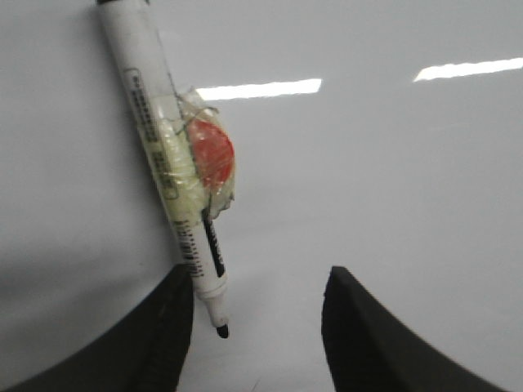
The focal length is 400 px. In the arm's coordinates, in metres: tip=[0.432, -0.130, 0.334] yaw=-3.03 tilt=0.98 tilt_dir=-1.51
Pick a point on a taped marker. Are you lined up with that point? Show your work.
Taped marker: pixel (176, 175)
Where the gripper would land if lowered straight down: (238, 366)
Gap right in the picture ≈ -0.030 m
Gap up in the picture ≈ 0.040 m
Picture right, in the arm's axes = (cos(yaw), sin(yaw)) = (cos(-3.03), sin(-3.03)) = (-0.994, -0.111)
Picture up, in the arm's axes = (-sin(yaw), cos(yaw)) = (0.111, -0.994)
Move = gap right × picture right + gap up × picture up = -0.030 × (-0.994, -0.111) + 0.040 × (0.111, -0.994) = (0.034, -0.036) m
New position = tip + move = (0.432, -0.130) + (0.034, -0.036) = (0.466, -0.166) m
Length of the move = √(0.034² + (-0.036)²) = 0.050 m
Lined up (within 0.02 m)? 0.050 ≥ 0.02, so no
